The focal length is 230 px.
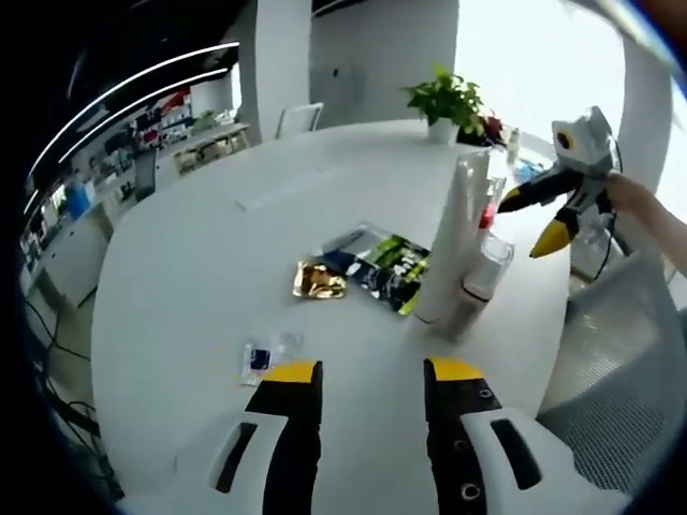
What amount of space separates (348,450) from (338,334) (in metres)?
0.12

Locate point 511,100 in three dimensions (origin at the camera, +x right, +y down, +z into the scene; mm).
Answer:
(1376, -1538, 1380)

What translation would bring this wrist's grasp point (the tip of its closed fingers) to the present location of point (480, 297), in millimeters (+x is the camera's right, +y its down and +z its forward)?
(93, -24, 37)

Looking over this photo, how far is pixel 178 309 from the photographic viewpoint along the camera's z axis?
23.2 cm

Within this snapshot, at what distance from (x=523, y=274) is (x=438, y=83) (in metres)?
0.90

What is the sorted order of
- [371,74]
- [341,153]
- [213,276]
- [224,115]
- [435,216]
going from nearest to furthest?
1. [213,276]
2. [435,216]
3. [341,153]
4. [371,74]
5. [224,115]

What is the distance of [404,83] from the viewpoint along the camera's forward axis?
188.3cm

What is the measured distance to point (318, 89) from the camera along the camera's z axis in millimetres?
2403

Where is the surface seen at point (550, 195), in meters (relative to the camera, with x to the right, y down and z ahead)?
(0.241, -0.089, 0.213)

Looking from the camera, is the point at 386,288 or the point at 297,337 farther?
the point at 386,288

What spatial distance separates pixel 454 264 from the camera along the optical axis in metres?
0.15

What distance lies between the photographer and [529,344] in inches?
8.24

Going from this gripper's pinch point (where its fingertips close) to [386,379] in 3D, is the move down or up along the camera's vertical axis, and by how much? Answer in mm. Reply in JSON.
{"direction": "down", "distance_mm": 58}

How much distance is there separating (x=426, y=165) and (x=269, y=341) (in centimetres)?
61.8

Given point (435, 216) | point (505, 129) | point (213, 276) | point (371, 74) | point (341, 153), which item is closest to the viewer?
point (213, 276)

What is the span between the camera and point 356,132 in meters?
0.95

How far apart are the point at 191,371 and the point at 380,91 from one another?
286.8cm

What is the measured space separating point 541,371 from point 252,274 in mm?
391

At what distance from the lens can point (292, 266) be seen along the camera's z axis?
29.9 centimetres

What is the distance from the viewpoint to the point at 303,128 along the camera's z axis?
1128 millimetres

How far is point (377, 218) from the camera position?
38.8 centimetres

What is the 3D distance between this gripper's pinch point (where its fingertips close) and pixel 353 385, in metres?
0.09

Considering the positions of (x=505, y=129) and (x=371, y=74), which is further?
(x=371, y=74)

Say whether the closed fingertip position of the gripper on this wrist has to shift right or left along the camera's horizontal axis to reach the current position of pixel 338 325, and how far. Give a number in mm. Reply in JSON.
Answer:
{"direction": "left", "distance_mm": 26}

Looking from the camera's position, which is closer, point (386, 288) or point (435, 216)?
point (386, 288)

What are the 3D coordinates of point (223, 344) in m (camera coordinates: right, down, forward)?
(-0.158, 0.091, 0.207)

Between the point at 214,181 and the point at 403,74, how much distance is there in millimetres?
2374
